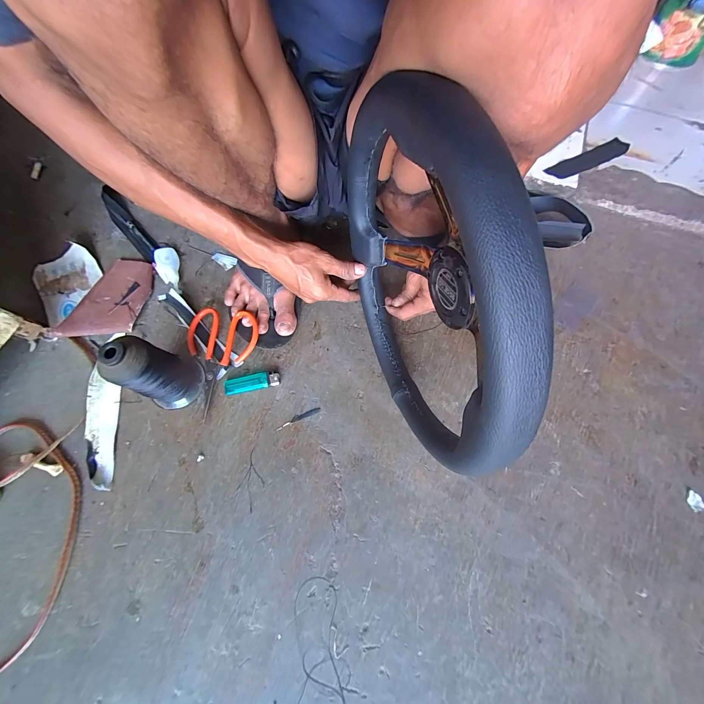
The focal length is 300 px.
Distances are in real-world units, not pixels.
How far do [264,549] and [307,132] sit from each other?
48.8cm

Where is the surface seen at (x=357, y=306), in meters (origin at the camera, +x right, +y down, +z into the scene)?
(0.009, -0.075, 0.497)

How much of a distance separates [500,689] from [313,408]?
38.6 cm

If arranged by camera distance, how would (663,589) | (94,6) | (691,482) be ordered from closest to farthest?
(94,6)
(663,589)
(691,482)

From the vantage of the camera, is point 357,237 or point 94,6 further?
point 357,237

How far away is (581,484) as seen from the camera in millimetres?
413

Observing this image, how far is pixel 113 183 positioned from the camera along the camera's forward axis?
311mm

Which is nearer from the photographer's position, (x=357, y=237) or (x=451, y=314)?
(x=451, y=314)

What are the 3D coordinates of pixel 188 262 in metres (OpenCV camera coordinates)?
(-0.286, -0.157, 0.525)

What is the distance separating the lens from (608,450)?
16.70 inches

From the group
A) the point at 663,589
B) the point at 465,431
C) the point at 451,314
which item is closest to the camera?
the point at 465,431

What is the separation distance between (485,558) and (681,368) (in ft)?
1.374

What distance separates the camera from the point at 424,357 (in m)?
0.471

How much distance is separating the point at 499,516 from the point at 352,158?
1.544 feet

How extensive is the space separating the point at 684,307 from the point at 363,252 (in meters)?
0.553

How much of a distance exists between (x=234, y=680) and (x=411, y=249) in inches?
23.22

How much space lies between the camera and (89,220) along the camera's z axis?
54.9cm

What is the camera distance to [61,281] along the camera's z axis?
50.4 cm

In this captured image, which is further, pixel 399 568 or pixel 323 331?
pixel 323 331

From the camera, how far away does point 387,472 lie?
1.364 ft

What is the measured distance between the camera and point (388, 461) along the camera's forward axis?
421mm

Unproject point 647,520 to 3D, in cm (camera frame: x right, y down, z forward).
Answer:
(39.0, 22.2, 39.7)

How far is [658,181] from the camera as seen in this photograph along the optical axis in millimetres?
585
